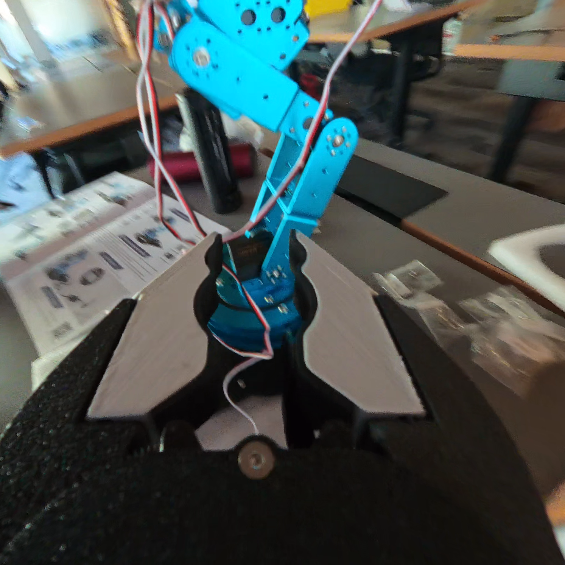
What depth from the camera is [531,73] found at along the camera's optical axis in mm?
882

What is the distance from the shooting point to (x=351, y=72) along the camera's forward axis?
2017 mm

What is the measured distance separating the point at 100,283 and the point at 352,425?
17.15 inches

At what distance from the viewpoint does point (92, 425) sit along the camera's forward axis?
6.0 cm

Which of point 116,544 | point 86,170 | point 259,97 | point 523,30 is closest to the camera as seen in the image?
point 116,544

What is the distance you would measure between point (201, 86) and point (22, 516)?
16.1cm

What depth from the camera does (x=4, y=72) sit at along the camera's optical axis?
170.93 inches

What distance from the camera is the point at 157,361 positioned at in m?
0.072

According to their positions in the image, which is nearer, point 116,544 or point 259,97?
point 116,544

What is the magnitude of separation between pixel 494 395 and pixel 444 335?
0.188 feet

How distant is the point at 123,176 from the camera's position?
0.655m

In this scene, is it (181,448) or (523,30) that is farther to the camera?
(523,30)

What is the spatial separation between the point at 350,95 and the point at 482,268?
3116 mm

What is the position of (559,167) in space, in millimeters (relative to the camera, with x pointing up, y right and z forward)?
(625, 1462, 1710)

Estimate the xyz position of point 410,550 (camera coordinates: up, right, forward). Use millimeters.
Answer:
(-36, 17, 46)

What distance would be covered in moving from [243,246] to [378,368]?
193 millimetres

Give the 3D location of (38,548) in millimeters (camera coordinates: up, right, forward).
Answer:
(-37, -34, 42)

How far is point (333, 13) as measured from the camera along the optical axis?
182.6 cm

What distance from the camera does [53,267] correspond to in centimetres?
44.2

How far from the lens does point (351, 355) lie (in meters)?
0.077

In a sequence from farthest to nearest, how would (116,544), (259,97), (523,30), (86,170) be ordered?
(86,170) > (523,30) > (259,97) > (116,544)

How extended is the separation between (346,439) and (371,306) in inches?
1.63

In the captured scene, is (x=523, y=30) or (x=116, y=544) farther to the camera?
(x=523, y=30)
